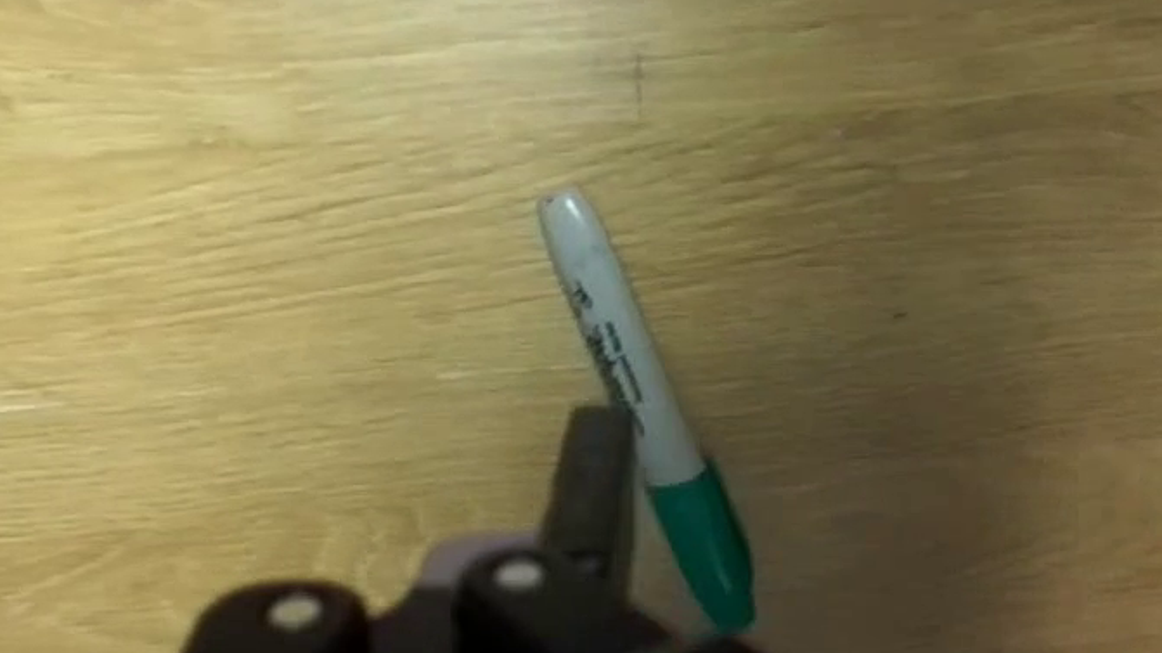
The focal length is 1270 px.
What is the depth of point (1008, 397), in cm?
38.4
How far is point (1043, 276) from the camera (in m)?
0.38
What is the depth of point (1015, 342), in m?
0.38
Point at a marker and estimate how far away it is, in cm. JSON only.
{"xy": [688, 492], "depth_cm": 36.5}
